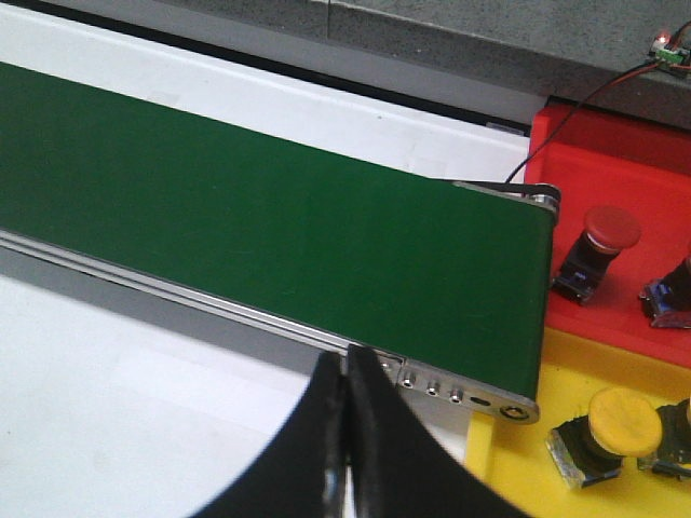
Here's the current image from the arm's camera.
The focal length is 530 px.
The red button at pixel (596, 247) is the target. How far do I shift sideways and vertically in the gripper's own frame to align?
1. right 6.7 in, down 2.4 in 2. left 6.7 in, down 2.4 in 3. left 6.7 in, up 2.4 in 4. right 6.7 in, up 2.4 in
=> 1.
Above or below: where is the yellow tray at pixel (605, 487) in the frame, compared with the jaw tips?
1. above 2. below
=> 2.
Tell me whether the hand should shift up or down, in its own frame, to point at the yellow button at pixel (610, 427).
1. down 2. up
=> 1.
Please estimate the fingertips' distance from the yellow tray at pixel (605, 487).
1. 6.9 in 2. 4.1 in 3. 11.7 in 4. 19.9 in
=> 3.
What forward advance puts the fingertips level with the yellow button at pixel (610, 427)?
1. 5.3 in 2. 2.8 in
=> 1.
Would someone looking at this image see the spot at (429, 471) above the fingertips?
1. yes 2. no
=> 2.
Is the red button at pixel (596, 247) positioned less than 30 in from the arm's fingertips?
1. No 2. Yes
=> 2.
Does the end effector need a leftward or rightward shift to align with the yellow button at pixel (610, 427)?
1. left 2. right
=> 2.
